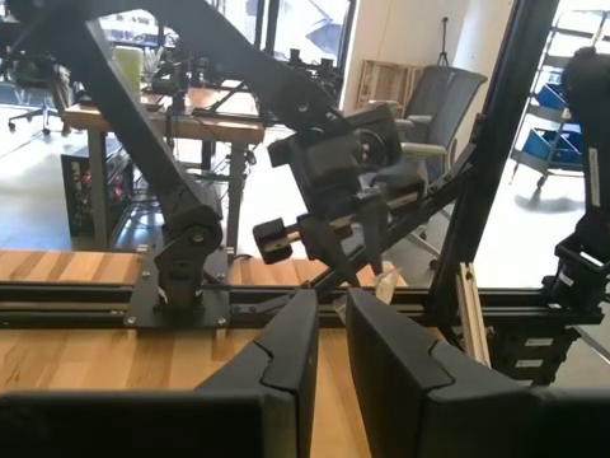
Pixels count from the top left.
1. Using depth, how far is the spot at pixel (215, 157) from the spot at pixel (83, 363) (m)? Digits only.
2.907
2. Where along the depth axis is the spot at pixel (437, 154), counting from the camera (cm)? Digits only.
216.0
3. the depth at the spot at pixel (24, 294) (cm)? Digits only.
51.6
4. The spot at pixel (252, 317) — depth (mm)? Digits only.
535
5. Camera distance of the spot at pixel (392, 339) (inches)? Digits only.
3.0
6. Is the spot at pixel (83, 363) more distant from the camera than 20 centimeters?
Yes.
